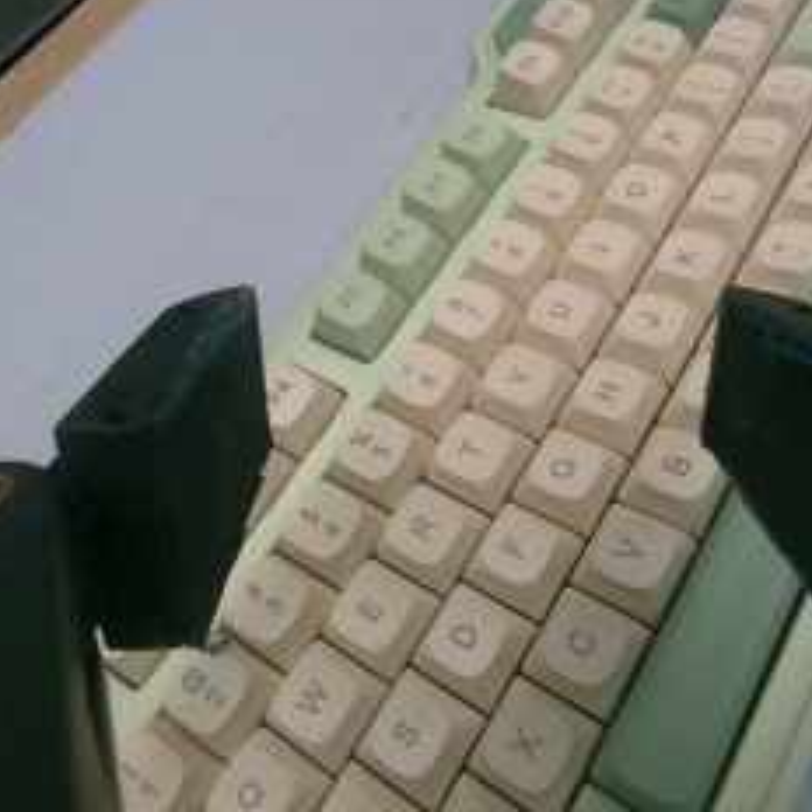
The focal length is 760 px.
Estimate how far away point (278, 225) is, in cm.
26.2
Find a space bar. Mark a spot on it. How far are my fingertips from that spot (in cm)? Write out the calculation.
Where the fingertips would meet: pixel (482, 360), depth: about 10.8 cm
Space bar: pixel (677, 722), depth: about 12.3 cm
Forward = object depth - fingertip depth = 12.3 - 10.8 = 1.5 cm
Right of the fingertips: about 3.2 cm
Down from the fingertips: about 5.8 cm
Total distance = sqrt(forward^2 + right^2 + down^2) = sqrt(1.5^2 + 3.2^2 + 5.8^2) = 6.8 cm
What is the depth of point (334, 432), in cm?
17.1
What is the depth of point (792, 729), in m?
0.12
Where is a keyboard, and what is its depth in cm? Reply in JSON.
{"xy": [523, 635], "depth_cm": 13.9}
